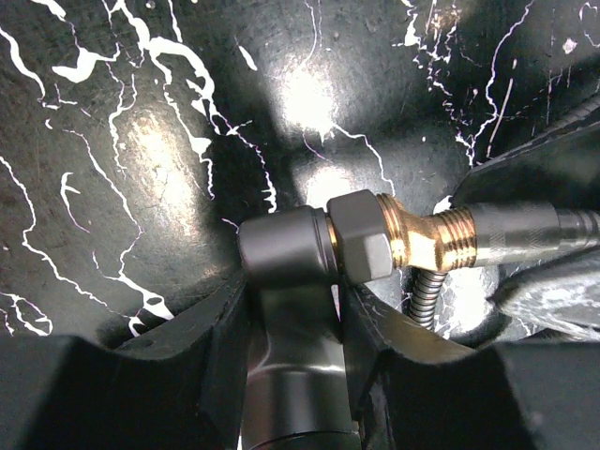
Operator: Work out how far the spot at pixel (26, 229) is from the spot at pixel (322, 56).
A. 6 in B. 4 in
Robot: A. 6 in
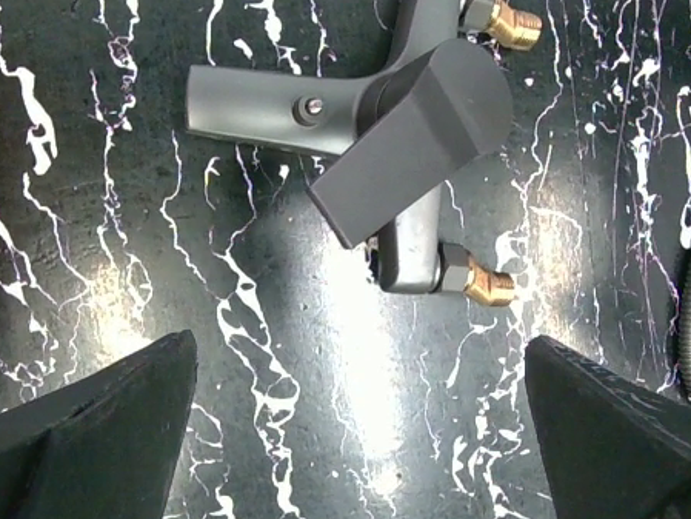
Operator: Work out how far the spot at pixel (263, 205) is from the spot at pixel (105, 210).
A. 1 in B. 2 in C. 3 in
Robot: C. 3 in
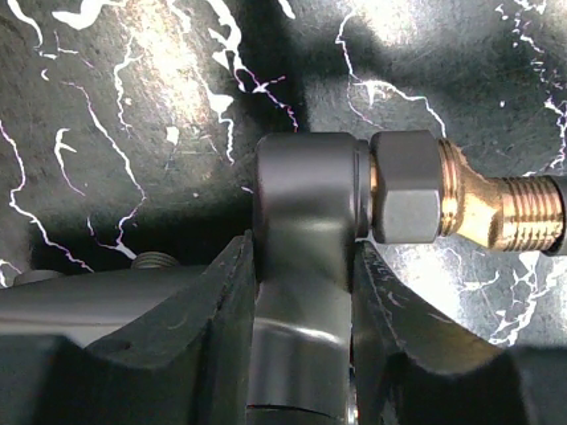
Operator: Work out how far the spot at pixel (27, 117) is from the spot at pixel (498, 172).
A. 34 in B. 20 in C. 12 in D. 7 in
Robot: D. 7 in
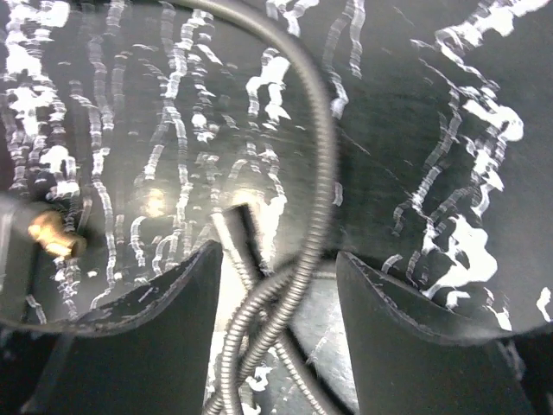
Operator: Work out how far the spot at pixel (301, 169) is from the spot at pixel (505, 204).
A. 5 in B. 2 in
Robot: A. 5 in
